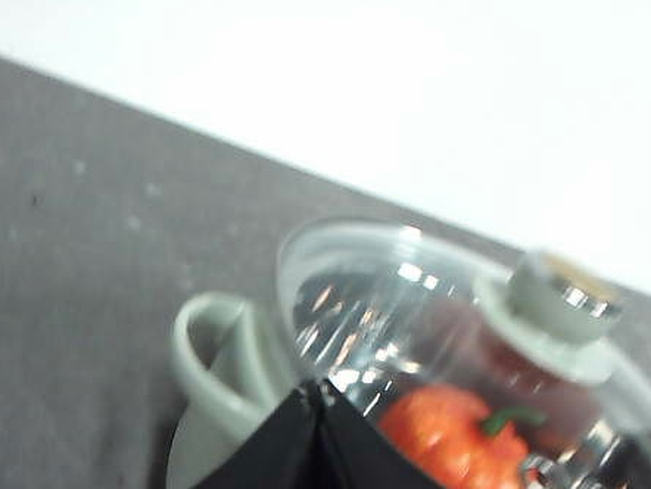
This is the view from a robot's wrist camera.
Query: Please give the horizontal and the vertical move that line up the jaws with the pumpkin located at (x=460, y=445).
[A] right by 6.7 cm; down by 11.6 cm
[B] left by 6.7 cm; up by 11.6 cm
[C] right by 6.7 cm; up by 11.6 cm
[D] left by 6.7 cm; down by 11.6 cm
Result: A
Query: How far ahead along the tool axis is the pumpkin located at (x=460, y=445) from the TCP?
[A] 6.8 cm
[B] 14.9 cm
[C] 3.1 cm
[D] 32.4 cm
Result: B
